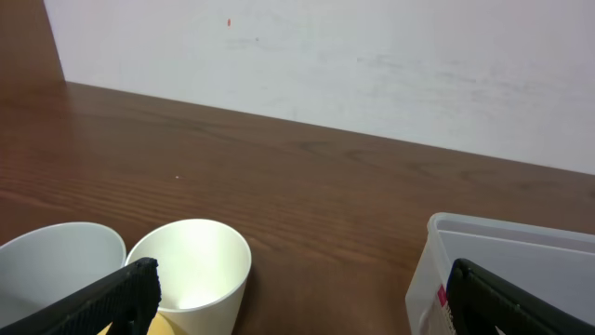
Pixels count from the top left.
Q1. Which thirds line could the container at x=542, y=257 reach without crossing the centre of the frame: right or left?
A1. Right

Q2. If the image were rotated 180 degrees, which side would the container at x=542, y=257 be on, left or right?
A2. Left

